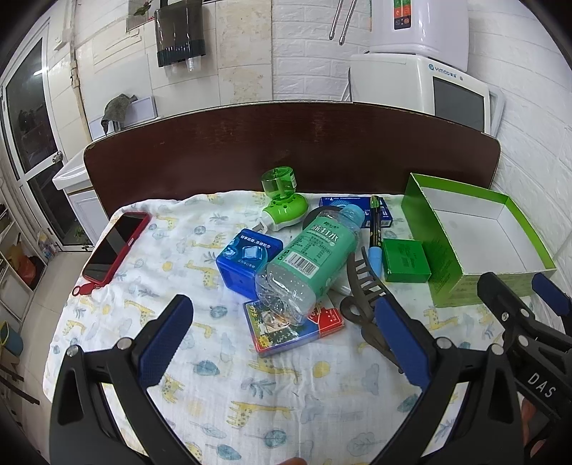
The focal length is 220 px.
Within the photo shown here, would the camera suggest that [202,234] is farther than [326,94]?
No

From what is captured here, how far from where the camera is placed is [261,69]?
1.986 ft

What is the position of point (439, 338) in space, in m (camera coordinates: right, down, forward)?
(0.059, 0.041, 0.064)

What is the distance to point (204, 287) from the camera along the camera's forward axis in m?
0.247

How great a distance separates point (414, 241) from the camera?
10.46 inches

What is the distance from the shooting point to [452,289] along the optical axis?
18.3 centimetres

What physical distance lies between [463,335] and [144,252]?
0.456 m

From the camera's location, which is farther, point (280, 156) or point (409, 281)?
point (280, 156)

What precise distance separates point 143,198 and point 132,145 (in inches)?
4.16

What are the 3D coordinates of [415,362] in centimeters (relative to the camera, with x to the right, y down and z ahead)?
(4.8, 4.8, 6.2)

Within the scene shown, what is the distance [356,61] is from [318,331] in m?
0.700

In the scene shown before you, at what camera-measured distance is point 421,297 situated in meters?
0.226

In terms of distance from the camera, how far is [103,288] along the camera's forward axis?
9.18 inches

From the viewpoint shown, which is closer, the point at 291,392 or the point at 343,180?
the point at 291,392

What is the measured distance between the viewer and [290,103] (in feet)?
0.835

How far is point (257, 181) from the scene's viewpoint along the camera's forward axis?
1.093 ft

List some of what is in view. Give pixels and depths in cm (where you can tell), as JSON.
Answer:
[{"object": "green-labelled clear plastic bottle", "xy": [315, 258]}, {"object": "red-and-blue card pack", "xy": [286, 331], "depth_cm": 19.1}]

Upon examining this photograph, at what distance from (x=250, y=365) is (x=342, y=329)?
0.099 m
